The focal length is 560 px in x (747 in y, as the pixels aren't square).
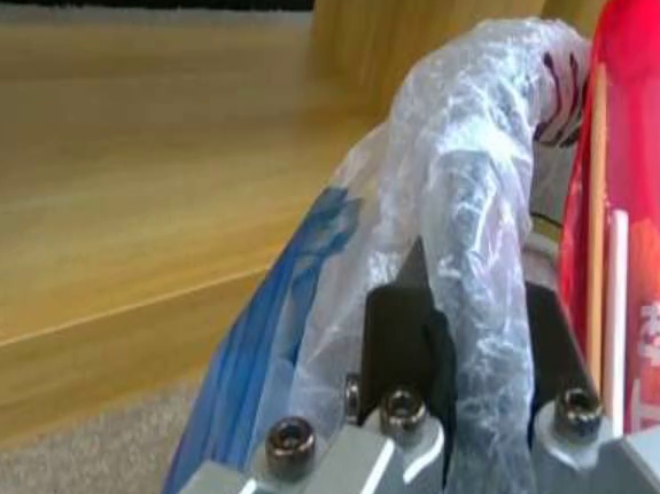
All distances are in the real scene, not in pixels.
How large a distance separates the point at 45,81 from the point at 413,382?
2.232 feet

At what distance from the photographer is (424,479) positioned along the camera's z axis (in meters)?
0.09

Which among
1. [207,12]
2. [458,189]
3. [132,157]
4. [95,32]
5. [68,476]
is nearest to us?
[458,189]

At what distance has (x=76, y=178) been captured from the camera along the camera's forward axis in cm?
58.8

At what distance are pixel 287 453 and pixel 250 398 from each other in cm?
6.0

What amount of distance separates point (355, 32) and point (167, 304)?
504 mm

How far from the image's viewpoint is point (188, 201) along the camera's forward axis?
60.7 centimetres

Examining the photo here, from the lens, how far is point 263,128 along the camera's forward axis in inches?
28.98

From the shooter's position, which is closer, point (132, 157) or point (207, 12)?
point (132, 157)

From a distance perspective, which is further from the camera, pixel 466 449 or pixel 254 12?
pixel 254 12

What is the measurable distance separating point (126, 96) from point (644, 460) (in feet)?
2.31

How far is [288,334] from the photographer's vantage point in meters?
0.16

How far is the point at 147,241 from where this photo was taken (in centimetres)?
55.4

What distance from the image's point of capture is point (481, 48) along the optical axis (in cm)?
15.9

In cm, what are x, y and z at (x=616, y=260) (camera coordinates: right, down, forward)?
(7.8, 0.3, 14.3)

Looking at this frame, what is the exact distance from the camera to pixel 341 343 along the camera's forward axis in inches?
5.62

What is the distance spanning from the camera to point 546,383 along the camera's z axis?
101 mm

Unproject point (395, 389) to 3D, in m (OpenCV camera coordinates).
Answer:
(0.012, 0.019, 0.100)

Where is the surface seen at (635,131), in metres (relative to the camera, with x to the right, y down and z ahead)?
(0.086, -0.025, 0.149)

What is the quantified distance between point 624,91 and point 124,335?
1.472ft

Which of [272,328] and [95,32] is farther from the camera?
[95,32]

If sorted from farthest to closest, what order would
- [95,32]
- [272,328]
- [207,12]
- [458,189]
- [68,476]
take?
[207,12] → [95,32] → [68,476] → [272,328] → [458,189]

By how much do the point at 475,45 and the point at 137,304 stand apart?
40.4cm
